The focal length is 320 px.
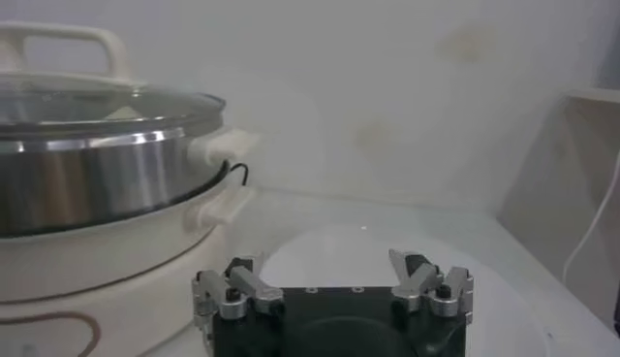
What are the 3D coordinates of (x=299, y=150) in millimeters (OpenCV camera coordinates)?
(-27, -70, 673)

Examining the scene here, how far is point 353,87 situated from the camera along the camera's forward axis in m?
0.625

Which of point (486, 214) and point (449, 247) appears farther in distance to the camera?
point (486, 214)

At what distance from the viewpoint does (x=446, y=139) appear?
644 mm

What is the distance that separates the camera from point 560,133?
62.4cm

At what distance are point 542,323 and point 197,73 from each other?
0.692 metres

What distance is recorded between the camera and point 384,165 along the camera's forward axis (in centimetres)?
67.1

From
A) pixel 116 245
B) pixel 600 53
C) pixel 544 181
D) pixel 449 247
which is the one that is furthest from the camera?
pixel 544 181

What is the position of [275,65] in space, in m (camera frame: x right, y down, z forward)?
(-0.072, -0.231, 0.621)

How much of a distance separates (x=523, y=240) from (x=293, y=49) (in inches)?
25.22

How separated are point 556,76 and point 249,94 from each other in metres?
0.587

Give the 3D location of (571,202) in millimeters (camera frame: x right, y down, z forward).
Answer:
(545, 38, 666)

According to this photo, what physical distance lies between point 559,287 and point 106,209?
56.9cm

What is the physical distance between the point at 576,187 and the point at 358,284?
559 mm

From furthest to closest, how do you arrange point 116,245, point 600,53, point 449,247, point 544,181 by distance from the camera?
point 544,181 → point 600,53 → point 449,247 → point 116,245

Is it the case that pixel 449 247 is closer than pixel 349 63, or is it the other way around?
pixel 449 247

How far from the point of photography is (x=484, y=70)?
59.8 centimetres

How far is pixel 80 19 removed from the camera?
2.037 feet

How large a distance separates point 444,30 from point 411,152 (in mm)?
233

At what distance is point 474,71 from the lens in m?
0.599

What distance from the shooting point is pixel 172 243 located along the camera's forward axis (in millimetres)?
283

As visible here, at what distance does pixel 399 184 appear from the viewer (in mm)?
682

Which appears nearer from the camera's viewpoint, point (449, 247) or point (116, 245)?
point (116, 245)
